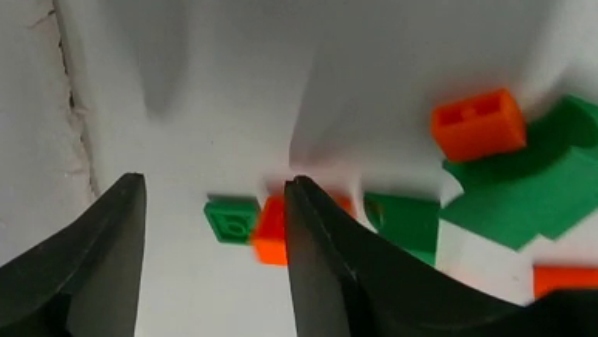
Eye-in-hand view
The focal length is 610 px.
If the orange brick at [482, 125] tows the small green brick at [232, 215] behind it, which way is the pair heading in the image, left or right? Right.
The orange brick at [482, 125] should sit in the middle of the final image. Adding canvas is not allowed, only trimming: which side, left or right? Left.
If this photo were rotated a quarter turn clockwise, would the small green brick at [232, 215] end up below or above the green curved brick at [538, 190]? Above.
